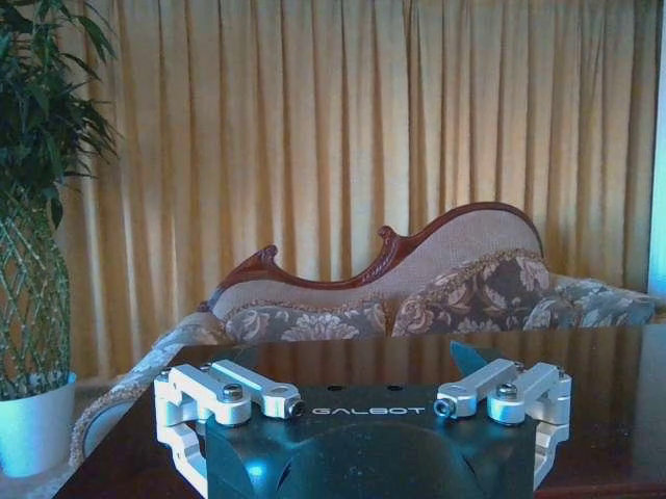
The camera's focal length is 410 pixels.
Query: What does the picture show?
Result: A robot gripper reaches over a dark, shiny table, with an ornate sofa, a potted plant and closed curtains behind it.
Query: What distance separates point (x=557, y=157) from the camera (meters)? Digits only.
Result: 2.6
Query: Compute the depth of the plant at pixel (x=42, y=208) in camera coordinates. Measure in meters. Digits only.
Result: 1.7
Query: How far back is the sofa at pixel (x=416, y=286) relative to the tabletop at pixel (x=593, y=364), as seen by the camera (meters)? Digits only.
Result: 1.3
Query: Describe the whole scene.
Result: A black and silver gripper marked GALBOT is in the foreground over a dark, glossy tabletop with nothing else visible on it. Behind the table is a sofa with a carved wooden frame and floral cushions, in front of yellowish-beige curtains. A leafy plant with woven stems stands in a white pot on the left.
